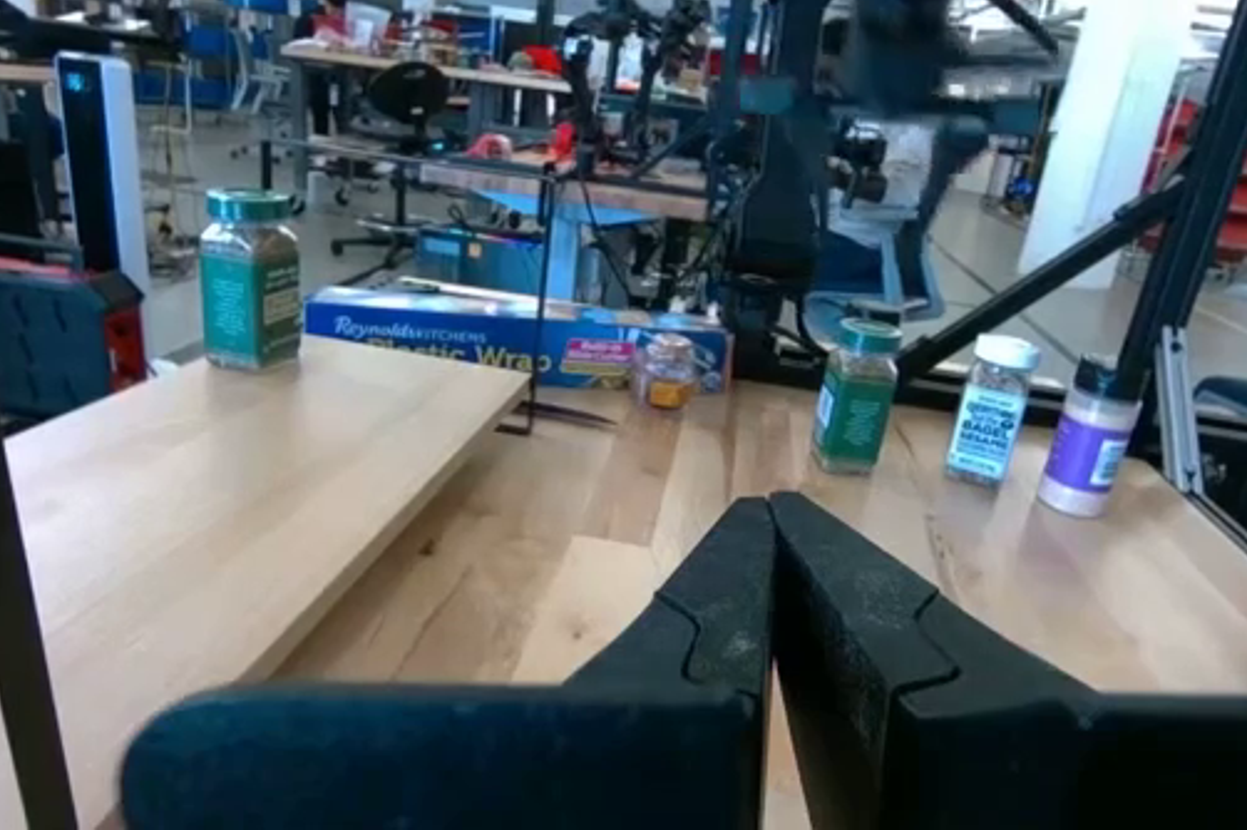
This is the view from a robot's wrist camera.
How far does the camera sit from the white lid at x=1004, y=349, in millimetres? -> Approximately 579 millimetres.
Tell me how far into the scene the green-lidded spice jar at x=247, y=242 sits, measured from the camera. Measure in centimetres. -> Approximately 46.6 centimetres.
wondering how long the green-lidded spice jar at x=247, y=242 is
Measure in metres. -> Approximately 0.108 metres.
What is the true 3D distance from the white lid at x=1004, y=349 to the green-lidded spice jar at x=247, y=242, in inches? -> Approximately 19.7 inches.
